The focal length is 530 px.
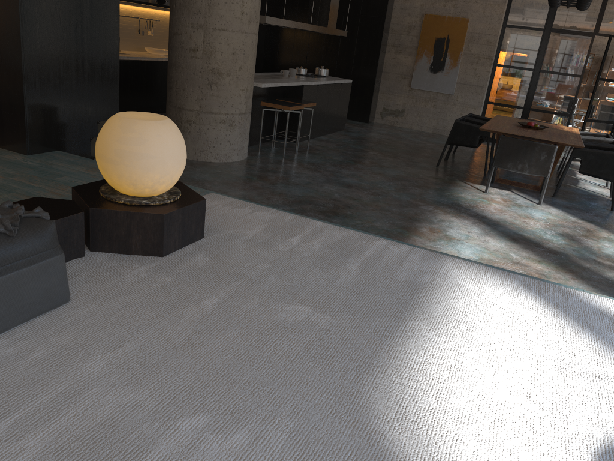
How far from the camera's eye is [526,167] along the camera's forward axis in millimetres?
6664

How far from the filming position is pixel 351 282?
8.87 feet

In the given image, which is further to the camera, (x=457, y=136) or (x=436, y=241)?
(x=457, y=136)

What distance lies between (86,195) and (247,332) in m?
1.23

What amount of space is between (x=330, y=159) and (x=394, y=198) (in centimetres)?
180

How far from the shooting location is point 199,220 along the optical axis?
9.59 ft

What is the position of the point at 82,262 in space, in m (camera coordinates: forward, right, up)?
(2.52, -1.07, -0.15)

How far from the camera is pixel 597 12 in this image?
32.7 ft

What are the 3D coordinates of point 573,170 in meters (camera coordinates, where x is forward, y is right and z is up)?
(9.31, 4.67, 1.04)

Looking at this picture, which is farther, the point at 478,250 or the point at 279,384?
the point at 478,250

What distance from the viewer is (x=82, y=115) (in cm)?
458

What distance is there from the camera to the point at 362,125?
1132cm

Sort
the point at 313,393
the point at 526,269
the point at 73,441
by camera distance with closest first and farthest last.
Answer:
the point at 73,441 < the point at 313,393 < the point at 526,269

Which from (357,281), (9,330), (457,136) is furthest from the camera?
(457,136)

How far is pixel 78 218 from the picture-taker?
2498 mm

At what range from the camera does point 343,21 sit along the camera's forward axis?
11298 mm

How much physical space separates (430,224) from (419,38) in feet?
23.4

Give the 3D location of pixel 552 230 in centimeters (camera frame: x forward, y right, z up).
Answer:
(566, 262, 0)

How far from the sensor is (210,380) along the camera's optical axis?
182 cm

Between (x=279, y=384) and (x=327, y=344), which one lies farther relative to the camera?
(x=327, y=344)

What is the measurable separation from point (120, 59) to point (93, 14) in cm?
419

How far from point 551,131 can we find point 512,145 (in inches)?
61.0

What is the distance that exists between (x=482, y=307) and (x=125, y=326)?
167 centimetres
